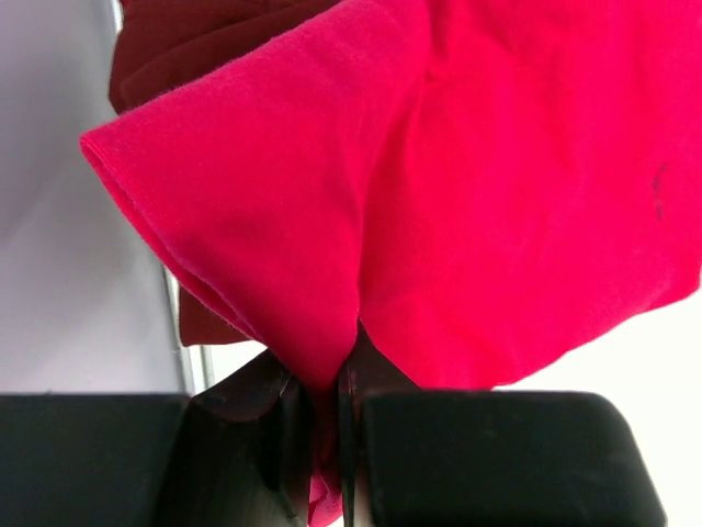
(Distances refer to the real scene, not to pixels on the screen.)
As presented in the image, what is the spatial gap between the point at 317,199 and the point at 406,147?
66 millimetres

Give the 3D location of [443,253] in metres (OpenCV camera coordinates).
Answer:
(0.041, -0.007, 0.180)

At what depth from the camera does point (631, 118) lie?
8.41 inches

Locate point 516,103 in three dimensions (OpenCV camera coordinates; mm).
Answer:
(77, -76, 194)

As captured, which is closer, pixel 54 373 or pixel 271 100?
pixel 271 100

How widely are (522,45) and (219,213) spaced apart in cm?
16.4

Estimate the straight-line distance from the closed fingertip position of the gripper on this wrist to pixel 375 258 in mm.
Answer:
32

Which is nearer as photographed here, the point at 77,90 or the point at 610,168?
the point at 610,168

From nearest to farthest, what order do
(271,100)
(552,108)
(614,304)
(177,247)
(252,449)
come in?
(252,449) < (177,247) < (271,100) < (552,108) < (614,304)

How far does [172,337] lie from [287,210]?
1.002 ft

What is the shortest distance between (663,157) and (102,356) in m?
0.35

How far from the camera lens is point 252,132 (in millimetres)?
112

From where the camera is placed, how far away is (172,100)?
4.24 inches

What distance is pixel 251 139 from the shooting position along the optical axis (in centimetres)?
11.1

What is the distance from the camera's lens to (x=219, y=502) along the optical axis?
0.05 metres

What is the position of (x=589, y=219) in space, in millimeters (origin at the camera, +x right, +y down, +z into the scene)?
(124, -26, 217)

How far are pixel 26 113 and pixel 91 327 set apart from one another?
0.13 meters

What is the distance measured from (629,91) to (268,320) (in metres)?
0.22

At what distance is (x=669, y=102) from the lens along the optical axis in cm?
21.4

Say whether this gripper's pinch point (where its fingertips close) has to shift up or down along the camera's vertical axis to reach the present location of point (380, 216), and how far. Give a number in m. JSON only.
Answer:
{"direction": "up", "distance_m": 0.038}

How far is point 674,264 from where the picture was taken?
23.3 cm

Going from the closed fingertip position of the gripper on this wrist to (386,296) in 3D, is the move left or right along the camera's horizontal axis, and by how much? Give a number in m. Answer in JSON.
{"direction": "right", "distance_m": 0.021}

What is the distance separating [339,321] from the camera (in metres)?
0.11

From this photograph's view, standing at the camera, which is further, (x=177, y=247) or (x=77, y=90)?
(x=77, y=90)

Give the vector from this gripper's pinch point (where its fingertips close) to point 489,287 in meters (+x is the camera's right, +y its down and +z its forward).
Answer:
(0.071, -0.009, 0.047)

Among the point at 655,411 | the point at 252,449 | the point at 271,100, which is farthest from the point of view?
the point at 655,411

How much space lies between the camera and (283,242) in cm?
11.0
